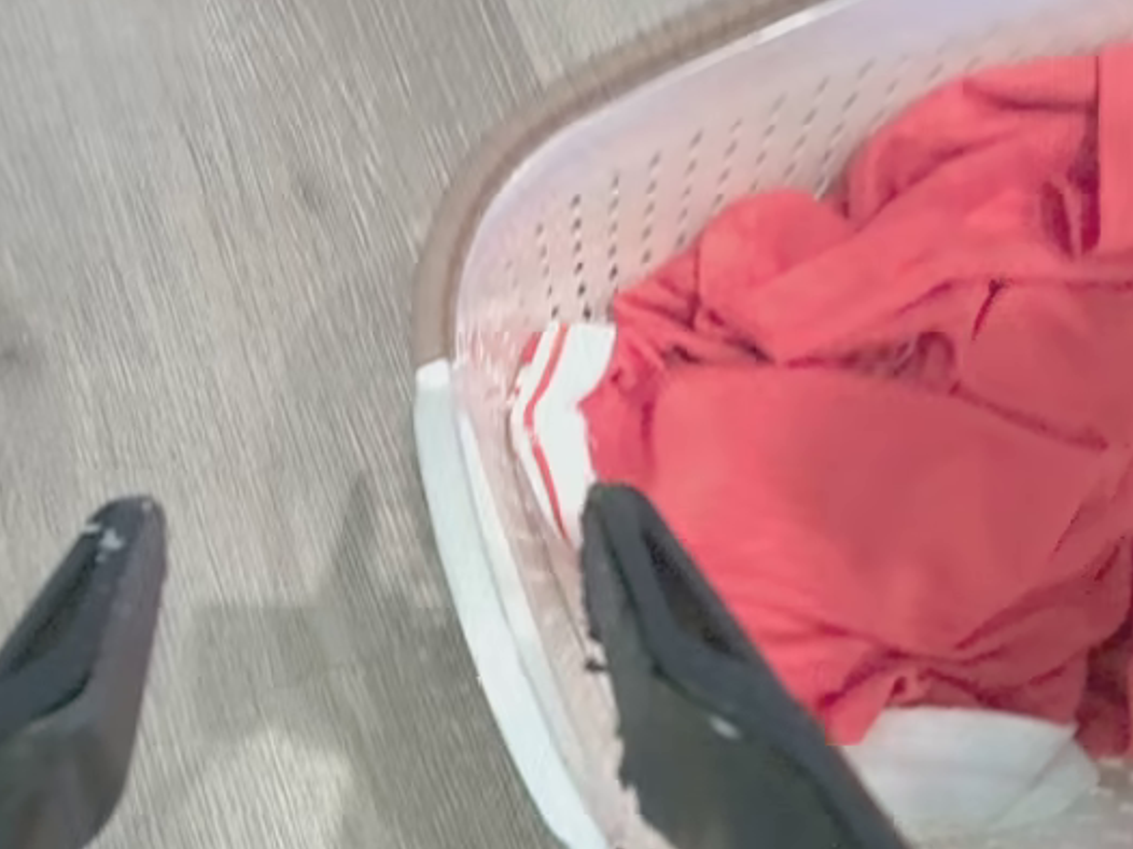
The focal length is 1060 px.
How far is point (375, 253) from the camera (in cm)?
41.7
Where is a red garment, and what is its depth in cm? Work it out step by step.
Pixel: (1009, 432)
Edges: (899, 117), (1108, 752)
Size in the image = sqrt((1108 - 899)^2 + (752 - 117)^2) = 669 px
Physical size ≈ 19.6 cm
Depth = focal length * physical size / size in the image = 1060 * 19.6 / 669 = 31.1 cm
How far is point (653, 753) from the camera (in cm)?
7.7
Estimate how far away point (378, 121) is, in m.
0.427
